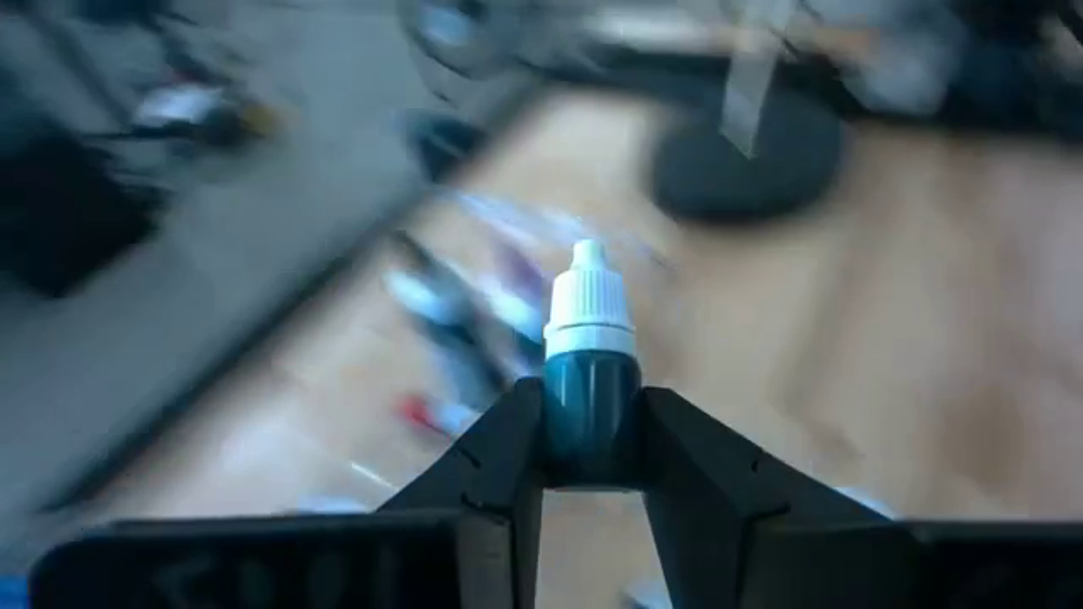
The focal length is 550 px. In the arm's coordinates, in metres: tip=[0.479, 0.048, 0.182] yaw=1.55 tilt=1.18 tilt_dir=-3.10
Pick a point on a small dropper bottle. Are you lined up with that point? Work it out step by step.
Small dropper bottle: at (589, 339)
Where the gripper would land if lowered straight down: (596, 405)
Offset right in the picture ≈ 0.000 m
Offset up in the picture ≈ 0.001 m
Picture right, in the arm's axes = (cos(yaw), sin(yaw)) = (cos(1.55), sin(1.55)) = (0.021, 1.000)
Picture up, in the arm's axes = (-sin(yaw), cos(yaw)) = (-1.000, 0.021)
Move = offset right × picture right + offset up × picture up = 0.000 × (0.021, 1.000) + 0.001 × (-1.000, 0.021) = (-0.001, 0.000) m
Goal = tip + move = (0.479, 0.048) + (-0.001, 0.000) = (0.478, 0.048) m
Distance to move = √((-0.001)² + 0.000²) = 0.001 m
Lined up (within 0.02 m)? 0.001 < 0.02, so yes
